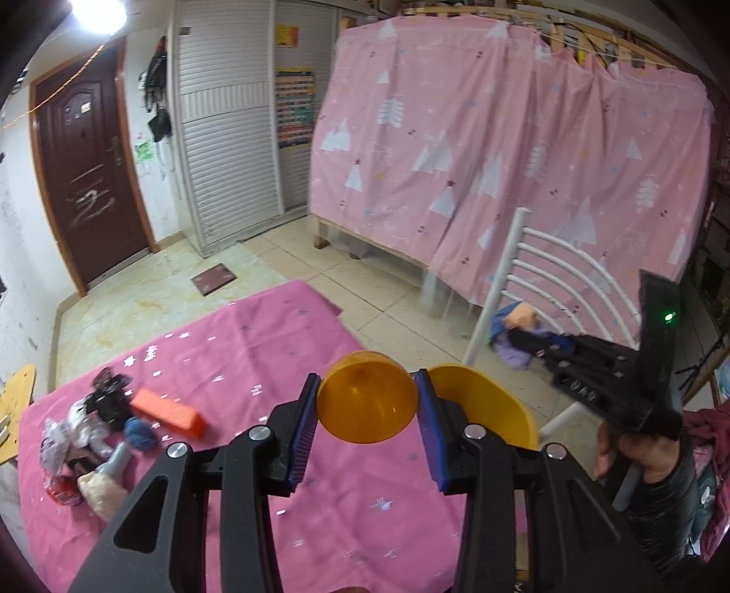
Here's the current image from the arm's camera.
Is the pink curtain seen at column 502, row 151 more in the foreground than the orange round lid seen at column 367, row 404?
no
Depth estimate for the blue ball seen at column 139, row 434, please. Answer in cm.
I'd say 18.2 cm.
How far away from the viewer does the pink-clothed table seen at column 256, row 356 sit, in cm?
The depth is 29.5 cm.
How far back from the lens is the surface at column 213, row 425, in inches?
Somewhere near 9.0 in.
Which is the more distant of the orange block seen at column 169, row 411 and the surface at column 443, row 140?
The surface at column 443, row 140 is farther.
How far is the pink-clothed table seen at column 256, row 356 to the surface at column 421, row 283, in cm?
Around 132.3 cm, point to point.
